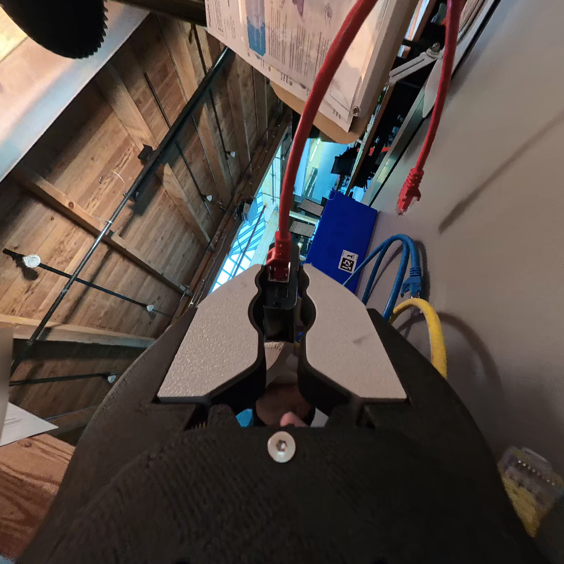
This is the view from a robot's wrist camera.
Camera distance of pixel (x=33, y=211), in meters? around 2.248 m
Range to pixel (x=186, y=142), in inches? around 158.2 in
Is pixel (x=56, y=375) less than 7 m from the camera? yes
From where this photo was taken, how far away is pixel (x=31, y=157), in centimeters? around 211.3 cm
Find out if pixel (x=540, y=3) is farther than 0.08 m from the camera yes
